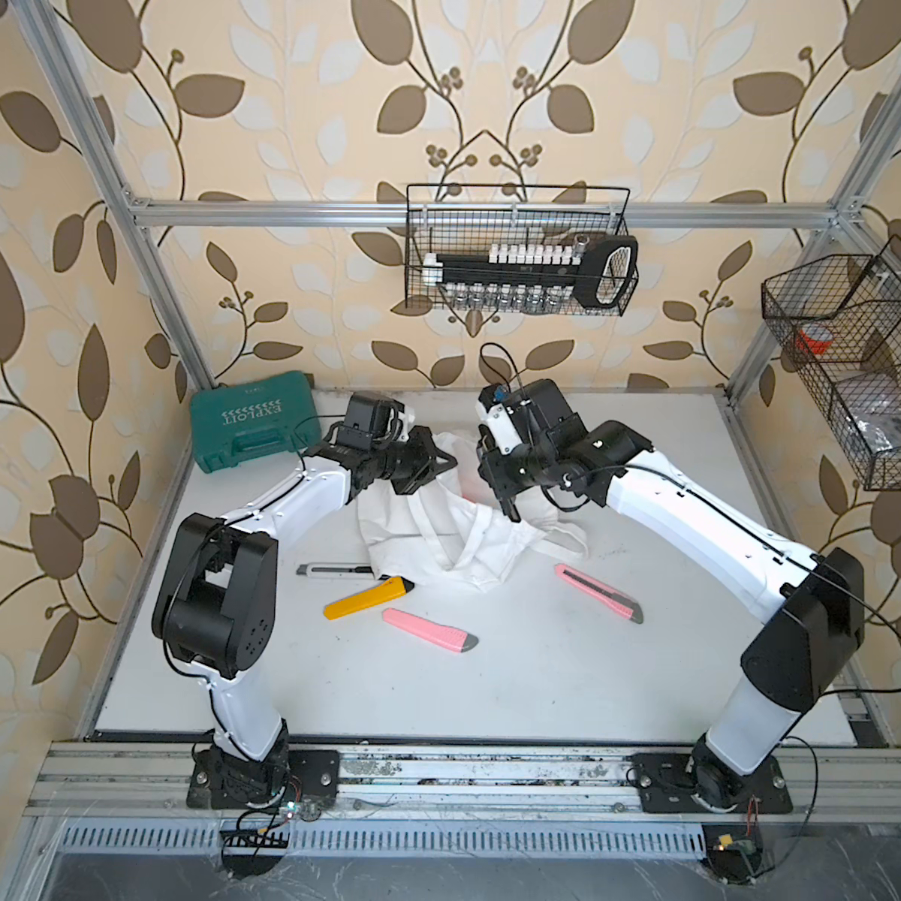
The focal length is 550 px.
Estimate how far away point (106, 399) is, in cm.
91.1
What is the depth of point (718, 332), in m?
1.14
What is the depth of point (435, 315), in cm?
112.0
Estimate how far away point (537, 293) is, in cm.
87.7
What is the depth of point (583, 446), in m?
0.58
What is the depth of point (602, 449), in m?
0.57
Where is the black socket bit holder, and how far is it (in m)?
(506, 278), 0.873 m
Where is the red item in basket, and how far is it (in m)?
(811, 337), 0.888 m
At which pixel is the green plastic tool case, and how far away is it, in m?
(266, 416), 1.119 m
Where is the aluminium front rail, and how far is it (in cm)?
(821, 787), 72.0 cm
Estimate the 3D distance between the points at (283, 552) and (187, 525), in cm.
9.6
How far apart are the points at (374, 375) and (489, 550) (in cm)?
50.8
